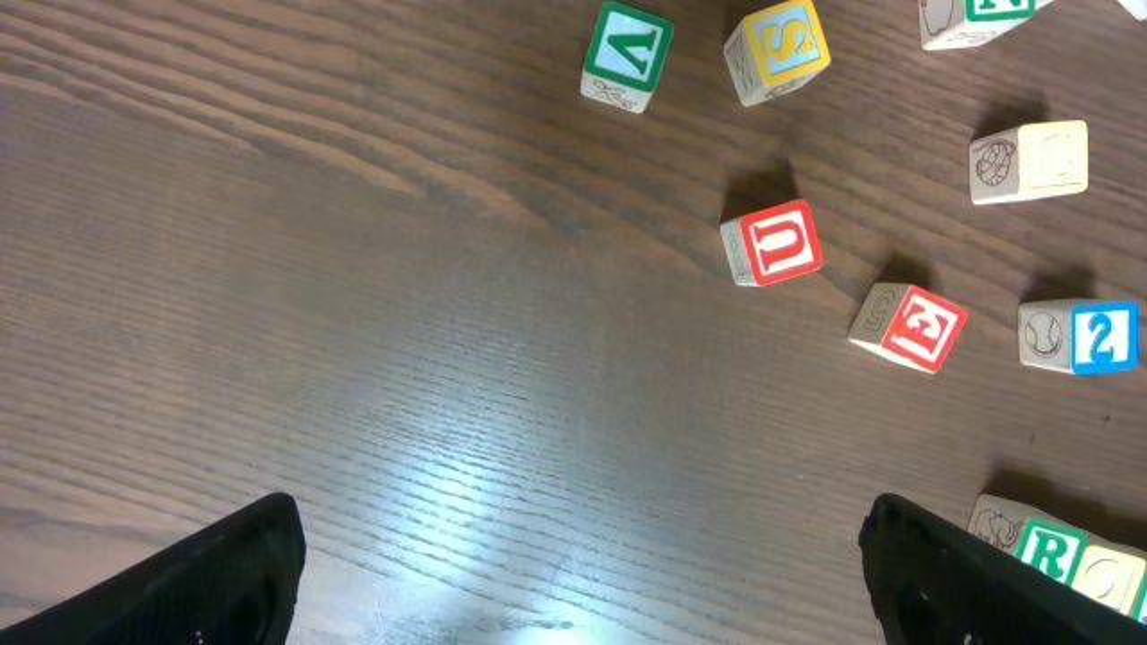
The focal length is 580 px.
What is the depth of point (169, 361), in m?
0.266
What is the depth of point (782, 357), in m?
0.276
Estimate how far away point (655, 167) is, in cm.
26.7
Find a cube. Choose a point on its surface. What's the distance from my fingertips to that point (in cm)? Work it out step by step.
Where the fingertips would meet: pixel (572, 529), depth: about 9.5 cm
Cube: pixel (775, 45), depth: about 23.4 cm
Ahead = object depth - fingertip depth = 23.4 - 9.5 = 13.9 cm
Right of the fingertips: about 8.1 cm
Down from the fingertips: about -14.6 cm
Straight-line distance = sqrt(ahead^2 + right^2 + down^2) = sqrt(13.9^2 + 8.1^2 + (-14.6)^2) = 21.7 cm
